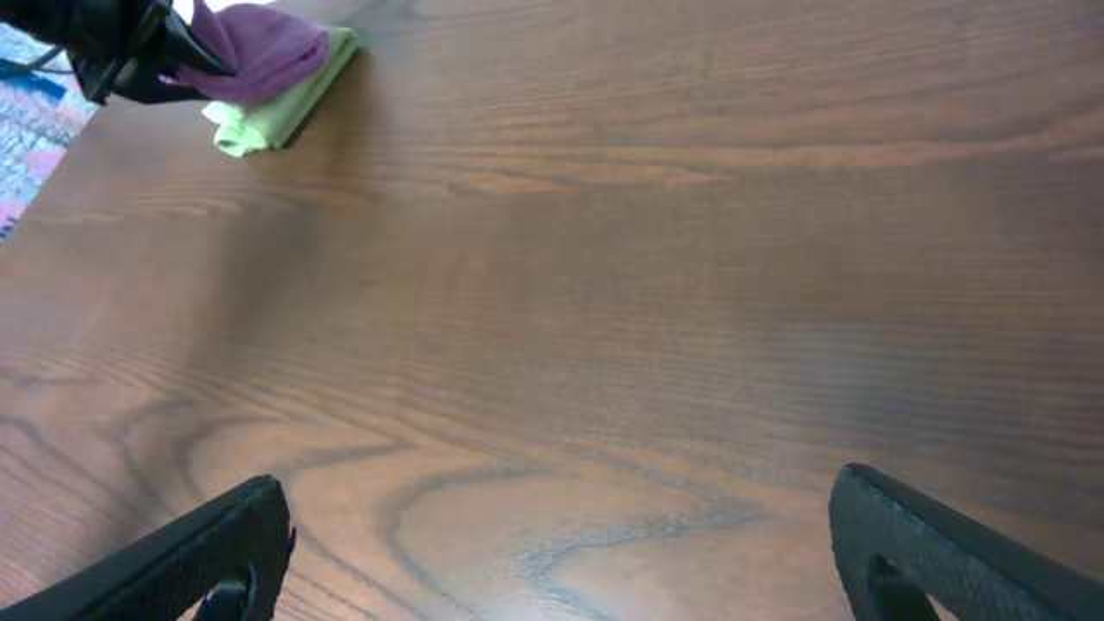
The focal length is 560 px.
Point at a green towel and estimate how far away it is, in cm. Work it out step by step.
Pixel: (259, 126)
Edges: (216, 144), (350, 57)
Span in the image = sqrt((350 - 216)**2 + (144 - 57)**2) = 160 px
Real span ~ 16.0 cm
Distance = focal length * real span / span in the image = 560 * 16.0 / 160 = 56.0 cm
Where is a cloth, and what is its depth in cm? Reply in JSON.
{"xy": [273, 45], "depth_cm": 51.5}
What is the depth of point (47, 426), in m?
0.505
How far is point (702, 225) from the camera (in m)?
0.313
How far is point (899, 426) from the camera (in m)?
0.231
